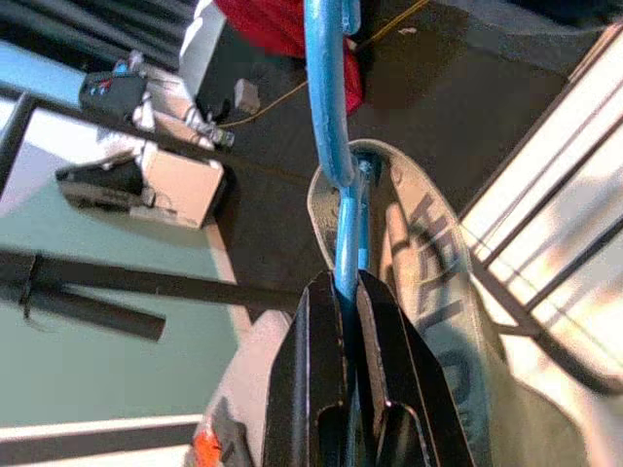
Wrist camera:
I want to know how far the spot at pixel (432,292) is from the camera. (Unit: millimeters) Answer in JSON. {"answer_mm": 127}
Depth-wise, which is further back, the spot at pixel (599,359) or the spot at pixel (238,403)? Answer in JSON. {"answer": "spot at pixel (238,403)"}
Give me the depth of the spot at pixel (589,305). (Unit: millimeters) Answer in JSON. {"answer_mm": 655}
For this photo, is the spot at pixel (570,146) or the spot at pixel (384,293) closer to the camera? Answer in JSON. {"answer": "spot at pixel (384,293)"}
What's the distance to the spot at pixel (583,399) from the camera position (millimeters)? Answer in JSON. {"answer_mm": 638}
